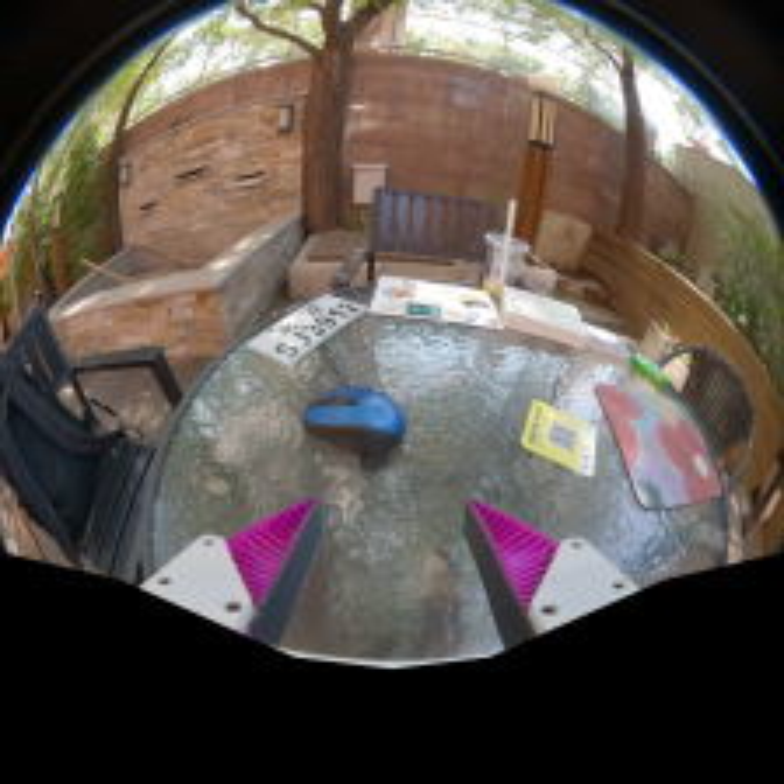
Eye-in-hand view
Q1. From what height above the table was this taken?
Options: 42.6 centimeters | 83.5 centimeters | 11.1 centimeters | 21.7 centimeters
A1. 21.7 centimeters

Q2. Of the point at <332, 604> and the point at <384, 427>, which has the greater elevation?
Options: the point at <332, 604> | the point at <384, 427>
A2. the point at <384, 427>

